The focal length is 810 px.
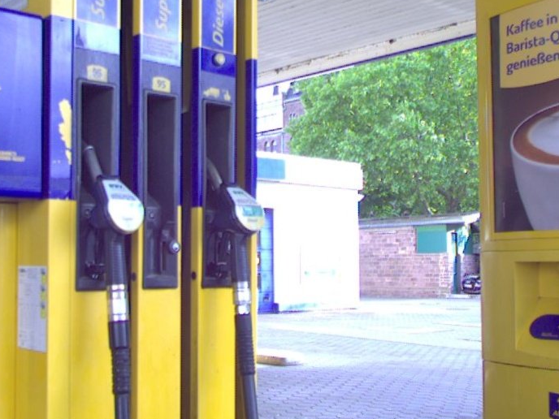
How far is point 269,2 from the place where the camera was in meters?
1.78

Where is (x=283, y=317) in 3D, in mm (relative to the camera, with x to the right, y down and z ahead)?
(81, 2795, 21571)

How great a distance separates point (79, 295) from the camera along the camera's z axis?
20.2 metres

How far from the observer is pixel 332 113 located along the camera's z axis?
1576 inches

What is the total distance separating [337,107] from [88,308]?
22.5 m

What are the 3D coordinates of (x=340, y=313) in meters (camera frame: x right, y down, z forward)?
(1.74, 2.90, 23.68)

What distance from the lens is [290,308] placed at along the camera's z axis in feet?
78.0

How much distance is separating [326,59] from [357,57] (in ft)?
2.12

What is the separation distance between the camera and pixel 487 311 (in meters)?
3.93

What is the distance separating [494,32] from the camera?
156 inches

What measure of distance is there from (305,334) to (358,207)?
390 inches

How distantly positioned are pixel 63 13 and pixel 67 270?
68.1 feet

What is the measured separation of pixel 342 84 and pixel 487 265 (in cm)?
3604

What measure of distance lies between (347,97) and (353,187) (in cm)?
1550

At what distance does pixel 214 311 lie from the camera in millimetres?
10759

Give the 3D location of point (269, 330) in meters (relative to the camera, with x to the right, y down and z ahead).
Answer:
(-0.24, 2.55, 17.72)

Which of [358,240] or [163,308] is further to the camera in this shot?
[358,240]

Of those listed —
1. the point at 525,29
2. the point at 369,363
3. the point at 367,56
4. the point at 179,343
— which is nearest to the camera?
the point at 525,29

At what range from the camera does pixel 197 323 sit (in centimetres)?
1053

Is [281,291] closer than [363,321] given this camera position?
No

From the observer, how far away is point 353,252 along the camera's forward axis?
2592cm

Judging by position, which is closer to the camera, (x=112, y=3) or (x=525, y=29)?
(x=112, y=3)

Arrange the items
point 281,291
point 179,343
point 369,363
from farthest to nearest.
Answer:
1. point 281,291
2. point 369,363
3. point 179,343
